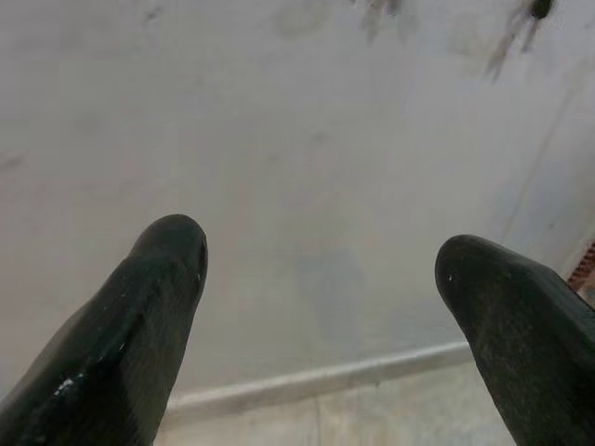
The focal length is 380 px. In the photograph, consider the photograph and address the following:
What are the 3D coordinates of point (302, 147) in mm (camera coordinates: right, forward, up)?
(3, 570, 118)

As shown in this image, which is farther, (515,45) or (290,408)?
(290,408)

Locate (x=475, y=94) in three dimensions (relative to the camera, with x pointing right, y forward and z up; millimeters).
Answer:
(273, 584, 205)

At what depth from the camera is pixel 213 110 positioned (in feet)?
1.670

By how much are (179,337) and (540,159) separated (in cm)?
81.2

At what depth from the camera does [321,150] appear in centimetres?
58.1

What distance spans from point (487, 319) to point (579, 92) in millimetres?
736

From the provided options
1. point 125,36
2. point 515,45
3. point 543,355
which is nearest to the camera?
point 543,355

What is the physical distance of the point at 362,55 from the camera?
20.14 inches

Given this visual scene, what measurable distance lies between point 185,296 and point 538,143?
776 millimetres

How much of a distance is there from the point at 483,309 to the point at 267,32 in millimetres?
477

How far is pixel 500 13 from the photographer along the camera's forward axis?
0.518 metres

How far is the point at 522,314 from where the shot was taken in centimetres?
7.0

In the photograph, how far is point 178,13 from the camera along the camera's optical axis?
44.0 centimetres

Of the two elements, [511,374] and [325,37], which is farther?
[325,37]

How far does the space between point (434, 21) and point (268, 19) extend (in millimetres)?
226

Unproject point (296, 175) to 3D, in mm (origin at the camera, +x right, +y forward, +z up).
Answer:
(-7, 595, 79)

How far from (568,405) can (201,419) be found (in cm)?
95.2

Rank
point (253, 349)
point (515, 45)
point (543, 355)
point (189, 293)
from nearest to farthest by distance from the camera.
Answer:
point (543, 355) < point (189, 293) < point (515, 45) < point (253, 349)

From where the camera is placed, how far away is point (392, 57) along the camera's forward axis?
52.1 cm

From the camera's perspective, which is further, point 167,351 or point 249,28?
point 249,28

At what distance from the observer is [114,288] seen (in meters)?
0.067

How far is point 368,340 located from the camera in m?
0.883
